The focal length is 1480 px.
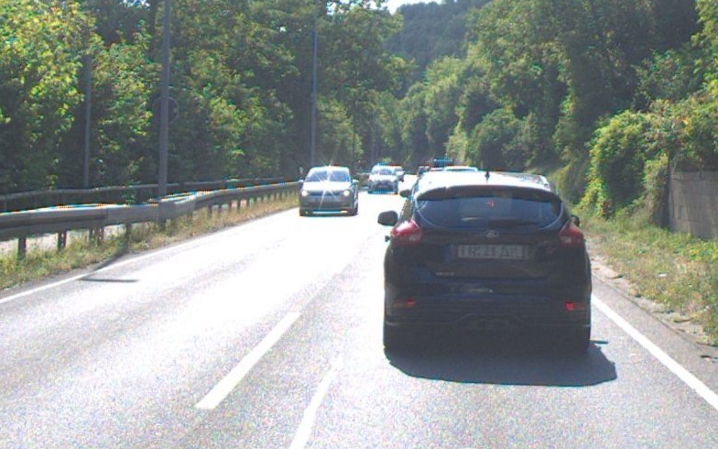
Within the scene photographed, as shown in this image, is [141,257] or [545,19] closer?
[141,257]

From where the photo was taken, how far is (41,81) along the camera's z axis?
111 feet

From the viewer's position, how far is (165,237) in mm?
29159

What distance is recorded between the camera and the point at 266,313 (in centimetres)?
1562

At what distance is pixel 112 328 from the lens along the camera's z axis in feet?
46.4

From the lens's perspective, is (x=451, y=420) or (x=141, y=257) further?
(x=141, y=257)

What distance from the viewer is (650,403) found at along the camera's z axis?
978cm

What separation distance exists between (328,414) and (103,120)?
2958 cm

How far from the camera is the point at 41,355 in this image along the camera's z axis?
39.8ft

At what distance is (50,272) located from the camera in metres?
20.5

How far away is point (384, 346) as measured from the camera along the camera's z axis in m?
12.8

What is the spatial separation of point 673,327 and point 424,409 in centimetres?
567

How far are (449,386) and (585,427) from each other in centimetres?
172

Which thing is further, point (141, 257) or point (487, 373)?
point (141, 257)

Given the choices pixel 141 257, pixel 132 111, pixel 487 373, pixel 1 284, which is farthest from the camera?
pixel 132 111

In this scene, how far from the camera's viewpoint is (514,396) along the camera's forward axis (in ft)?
32.4

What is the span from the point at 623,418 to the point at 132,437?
2.99 metres

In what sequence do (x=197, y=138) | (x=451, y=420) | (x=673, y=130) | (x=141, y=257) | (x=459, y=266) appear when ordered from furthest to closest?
(x=197, y=138) → (x=673, y=130) → (x=141, y=257) → (x=459, y=266) → (x=451, y=420)

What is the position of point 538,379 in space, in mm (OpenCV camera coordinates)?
(1308, 1077, 10748)

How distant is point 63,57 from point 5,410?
29.7 meters

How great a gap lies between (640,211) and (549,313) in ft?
76.9

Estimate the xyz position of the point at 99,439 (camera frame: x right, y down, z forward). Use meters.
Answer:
(-1.44, 1.14, 8.48)

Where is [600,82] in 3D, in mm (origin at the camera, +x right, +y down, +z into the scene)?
(8947, -5017, 54208)
